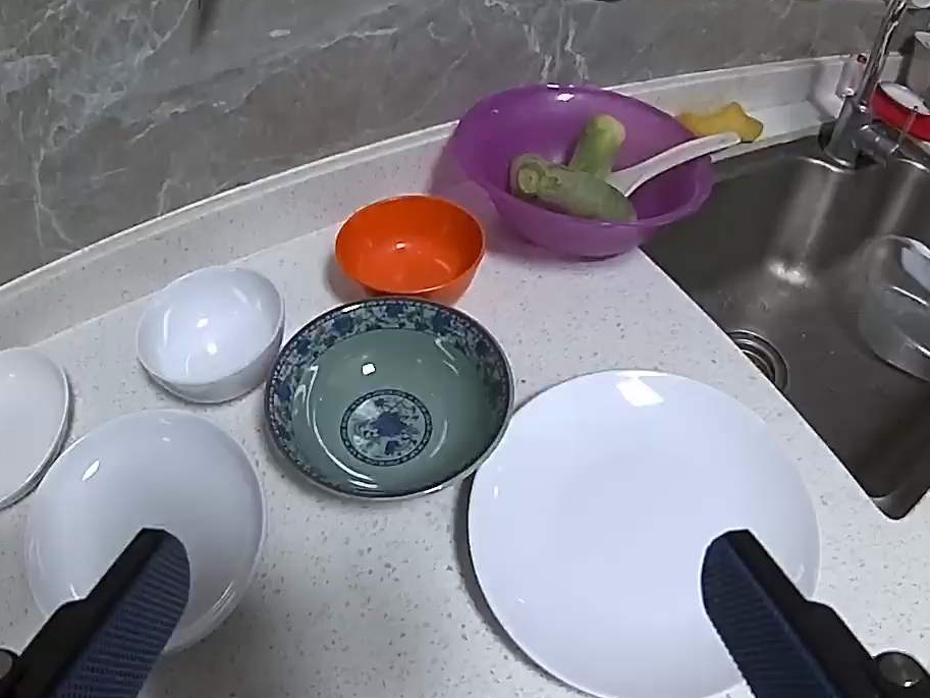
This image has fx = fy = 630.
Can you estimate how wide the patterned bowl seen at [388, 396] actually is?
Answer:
I'd say 15.2 cm.
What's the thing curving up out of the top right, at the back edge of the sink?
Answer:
It's a metal faucet.
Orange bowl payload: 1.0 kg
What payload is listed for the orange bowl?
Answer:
1.0 kg
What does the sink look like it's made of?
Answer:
It looks like stainless steel.
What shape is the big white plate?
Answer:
It's round.
